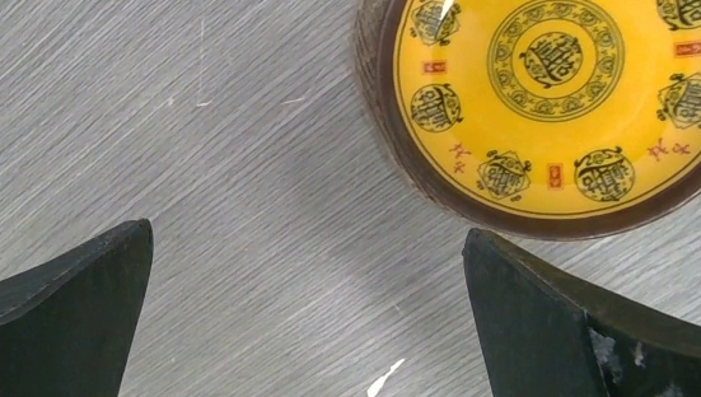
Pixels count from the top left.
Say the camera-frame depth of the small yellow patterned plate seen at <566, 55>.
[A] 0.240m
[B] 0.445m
A

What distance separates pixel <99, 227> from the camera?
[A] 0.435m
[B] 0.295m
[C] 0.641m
B

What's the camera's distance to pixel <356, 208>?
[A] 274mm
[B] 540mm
A

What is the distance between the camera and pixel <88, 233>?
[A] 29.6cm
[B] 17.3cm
A

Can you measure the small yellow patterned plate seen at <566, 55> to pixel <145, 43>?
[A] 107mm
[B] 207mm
B

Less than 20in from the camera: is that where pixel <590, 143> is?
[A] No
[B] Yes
B

